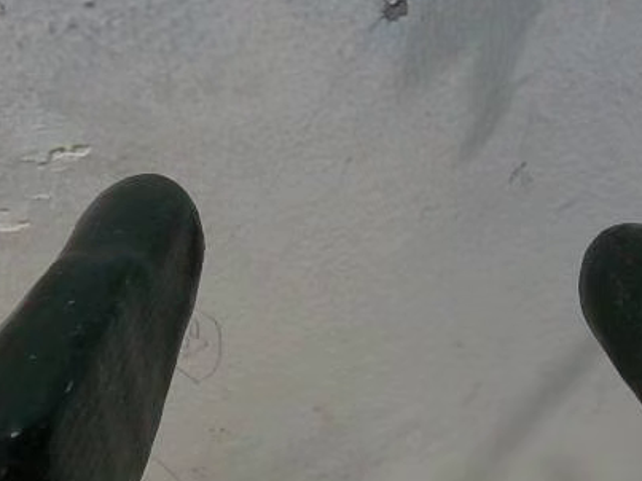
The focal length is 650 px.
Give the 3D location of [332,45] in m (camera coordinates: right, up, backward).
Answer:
(0.003, 0.060, -0.196)

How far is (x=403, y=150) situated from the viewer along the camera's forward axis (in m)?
0.224

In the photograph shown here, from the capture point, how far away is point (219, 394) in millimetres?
282

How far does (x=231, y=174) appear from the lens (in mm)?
218

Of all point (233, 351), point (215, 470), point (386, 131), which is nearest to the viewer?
point (386, 131)

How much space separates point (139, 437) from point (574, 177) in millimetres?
209

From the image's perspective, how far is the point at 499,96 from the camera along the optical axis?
0.216 meters

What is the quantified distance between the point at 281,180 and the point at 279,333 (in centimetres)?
7.3

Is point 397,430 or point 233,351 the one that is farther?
point 397,430

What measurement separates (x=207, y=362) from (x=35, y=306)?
0.205 metres

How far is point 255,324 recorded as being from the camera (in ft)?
0.858

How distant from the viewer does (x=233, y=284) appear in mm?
247

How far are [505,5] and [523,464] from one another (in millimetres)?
268

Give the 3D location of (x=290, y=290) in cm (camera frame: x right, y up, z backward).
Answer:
(-1.2, -1.9, -25.4)

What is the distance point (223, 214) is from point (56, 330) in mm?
162

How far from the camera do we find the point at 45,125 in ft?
0.641

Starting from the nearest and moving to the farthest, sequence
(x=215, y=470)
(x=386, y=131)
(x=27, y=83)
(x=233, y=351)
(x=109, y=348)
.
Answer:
(x=109, y=348)
(x=27, y=83)
(x=386, y=131)
(x=233, y=351)
(x=215, y=470)

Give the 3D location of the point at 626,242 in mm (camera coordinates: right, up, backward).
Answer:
(46, 0, -95)

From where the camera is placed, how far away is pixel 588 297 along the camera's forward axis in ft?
0.337

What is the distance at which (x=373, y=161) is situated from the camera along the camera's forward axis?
0.225 m

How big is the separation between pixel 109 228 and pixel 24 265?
0.514ft

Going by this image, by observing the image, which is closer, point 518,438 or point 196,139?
point 196,139
